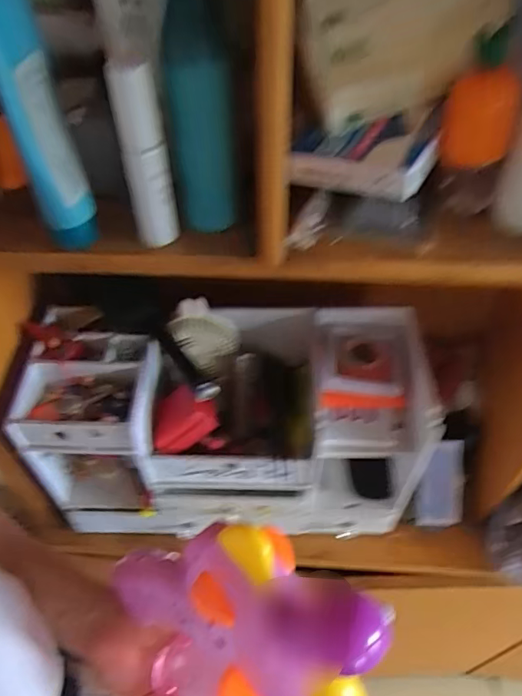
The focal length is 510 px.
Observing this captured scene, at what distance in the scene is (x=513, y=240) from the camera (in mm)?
432

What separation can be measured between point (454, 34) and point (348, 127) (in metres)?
0.09

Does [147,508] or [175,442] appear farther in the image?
[147,508]

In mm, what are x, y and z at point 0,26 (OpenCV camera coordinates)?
(-150, -174, 339)

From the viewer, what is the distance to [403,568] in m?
0.65

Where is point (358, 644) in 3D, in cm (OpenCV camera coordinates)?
(4.3, 12.9, 19.9)

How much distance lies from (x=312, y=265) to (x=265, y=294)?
19.5cm

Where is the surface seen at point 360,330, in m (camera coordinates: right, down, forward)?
(0.119, -0.011, 0.643)

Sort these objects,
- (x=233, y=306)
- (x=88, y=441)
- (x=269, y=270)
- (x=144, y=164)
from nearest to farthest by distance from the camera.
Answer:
(x=144, y=164) < (x=269, y=270) < (x=88, y=441) < (x=233, y=306)

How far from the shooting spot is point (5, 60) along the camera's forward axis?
13.72 inches

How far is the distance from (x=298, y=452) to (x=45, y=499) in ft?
1.09

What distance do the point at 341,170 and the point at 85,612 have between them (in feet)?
1.27

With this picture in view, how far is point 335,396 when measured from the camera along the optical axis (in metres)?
0.59

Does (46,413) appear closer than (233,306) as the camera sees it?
Yes

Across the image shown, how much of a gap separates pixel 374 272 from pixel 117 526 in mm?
453

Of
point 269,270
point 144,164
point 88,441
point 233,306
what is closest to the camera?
point 144,164

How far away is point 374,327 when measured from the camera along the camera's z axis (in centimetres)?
63.7

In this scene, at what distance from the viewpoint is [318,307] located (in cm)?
63.8

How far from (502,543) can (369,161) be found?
50.0 cm

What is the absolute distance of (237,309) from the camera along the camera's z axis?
63.8cm

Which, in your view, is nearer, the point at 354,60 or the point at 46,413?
the point at 354,60

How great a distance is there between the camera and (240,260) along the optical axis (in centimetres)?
42.5

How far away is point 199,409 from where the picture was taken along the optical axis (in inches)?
22.54
